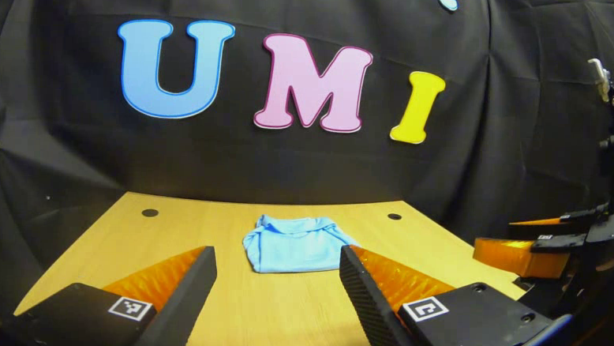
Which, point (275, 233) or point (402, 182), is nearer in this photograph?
point (275, 233)

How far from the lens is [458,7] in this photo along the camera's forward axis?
706 millimetres

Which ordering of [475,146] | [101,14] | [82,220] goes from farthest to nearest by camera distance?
[475,146], [82,220], [101,14]

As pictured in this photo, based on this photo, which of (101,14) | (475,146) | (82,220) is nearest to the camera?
(101,14)

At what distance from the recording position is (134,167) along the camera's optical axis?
0.668 m

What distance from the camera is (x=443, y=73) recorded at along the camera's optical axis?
0.802 meters

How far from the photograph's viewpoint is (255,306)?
0.413m

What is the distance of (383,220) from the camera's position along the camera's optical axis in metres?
0.837

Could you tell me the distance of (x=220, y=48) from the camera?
0.574m

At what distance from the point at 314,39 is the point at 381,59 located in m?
0.240

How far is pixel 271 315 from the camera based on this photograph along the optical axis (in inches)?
15.60

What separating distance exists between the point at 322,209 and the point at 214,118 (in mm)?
493

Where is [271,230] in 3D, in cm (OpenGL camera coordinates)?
(-9.7, -18.7, -70.9)

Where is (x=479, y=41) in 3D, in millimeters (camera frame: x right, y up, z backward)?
(777, 595, -771)

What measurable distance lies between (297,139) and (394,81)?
0.402 m

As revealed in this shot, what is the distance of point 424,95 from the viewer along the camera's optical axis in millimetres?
823

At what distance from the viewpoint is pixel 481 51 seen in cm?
78.3

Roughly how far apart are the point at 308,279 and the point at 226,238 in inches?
9.63

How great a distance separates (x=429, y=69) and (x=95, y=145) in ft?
3.826

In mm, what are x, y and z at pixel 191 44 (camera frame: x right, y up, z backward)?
(-304, 377, -544)

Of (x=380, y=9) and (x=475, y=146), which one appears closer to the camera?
(x=380, y=9)

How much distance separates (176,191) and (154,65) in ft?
1.471

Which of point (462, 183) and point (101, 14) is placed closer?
point (101, 14)
